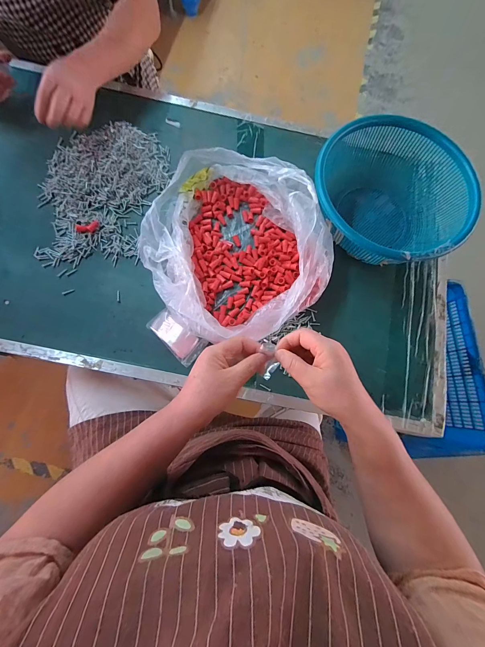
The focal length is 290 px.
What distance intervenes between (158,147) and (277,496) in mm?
661

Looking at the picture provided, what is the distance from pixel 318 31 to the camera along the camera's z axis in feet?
5.734

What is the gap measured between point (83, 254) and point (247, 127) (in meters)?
0.441

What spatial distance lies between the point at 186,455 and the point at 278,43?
229.0 cm

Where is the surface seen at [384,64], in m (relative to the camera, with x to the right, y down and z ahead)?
(0.889, -1.618, 1.795)

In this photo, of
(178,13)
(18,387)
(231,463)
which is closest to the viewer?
(231,463)

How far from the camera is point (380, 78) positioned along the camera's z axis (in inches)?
70.40

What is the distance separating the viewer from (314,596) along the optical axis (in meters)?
0.178

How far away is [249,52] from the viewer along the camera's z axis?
1692 mm

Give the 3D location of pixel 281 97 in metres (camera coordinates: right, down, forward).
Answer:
(0.219, -1.281, 1.627)

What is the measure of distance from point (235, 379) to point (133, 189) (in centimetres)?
45.3

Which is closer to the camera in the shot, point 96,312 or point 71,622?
point 71,622

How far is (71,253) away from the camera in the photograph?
1.736ft

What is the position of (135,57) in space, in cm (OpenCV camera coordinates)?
(-21.7, -53.6, 58.1)

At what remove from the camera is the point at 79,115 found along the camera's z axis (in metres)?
0.514

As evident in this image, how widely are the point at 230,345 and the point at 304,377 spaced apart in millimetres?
94

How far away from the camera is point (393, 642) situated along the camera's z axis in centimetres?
17.0

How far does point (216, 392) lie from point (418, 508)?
0.789 feet

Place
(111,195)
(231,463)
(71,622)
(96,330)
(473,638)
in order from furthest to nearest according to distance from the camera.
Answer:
(111,195) → (96,330) → (231,463) → (473,638) → (71,622)

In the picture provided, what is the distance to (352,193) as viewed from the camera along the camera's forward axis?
0.627 m

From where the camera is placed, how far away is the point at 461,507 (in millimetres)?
1371

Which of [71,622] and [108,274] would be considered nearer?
[71,622]

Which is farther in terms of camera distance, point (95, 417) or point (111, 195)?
point (111, 195)
